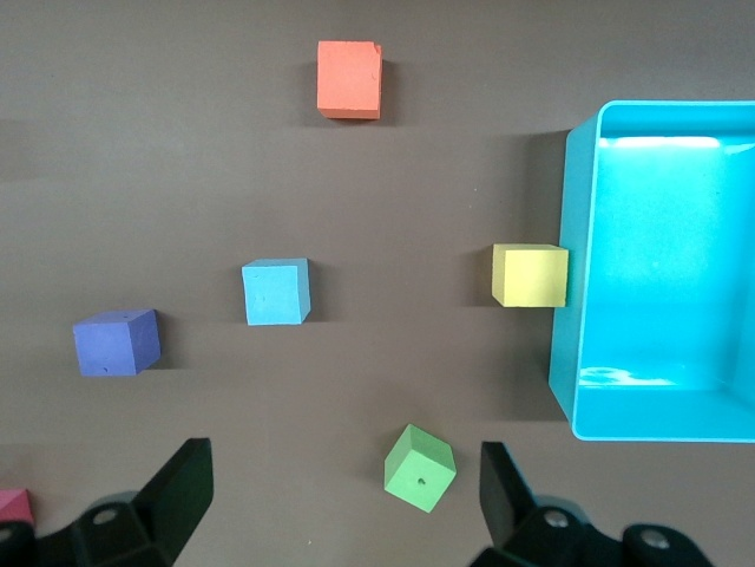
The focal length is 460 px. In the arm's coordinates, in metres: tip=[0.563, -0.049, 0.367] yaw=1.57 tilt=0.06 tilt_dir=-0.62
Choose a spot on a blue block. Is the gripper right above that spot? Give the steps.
Blue block: pixel (116, 341)
Spot straight below the gripper: (378, 284)
Error right in the image ≈ -0.283 m
Error up in the image ≈ -0.051 m
Image right, in the arm's axes = (cos(yaw), sin(yaw)) = (cos(1.57), sin(1.57)) = (0.001, 1.000)
Image up, in the arm's axes = (-sin(yaw), cos(yaw)) = (-1.000, 0.001)
Move = error right × image right + error up × image up = -0.283 × (0.001, 1.000) + (-0.051) × (-1.000, 0.001) = (0.051, -0.283) m
Goal = tip + move = (0.563, -0.049) + (0.051, -0.283) = (0.614, -0.332) m
Length of the move = √(0.051² + (-0.283)²) = 0.288 m
Lined up (within 0.02 m)? 0.288 ≥ 0.02, so no
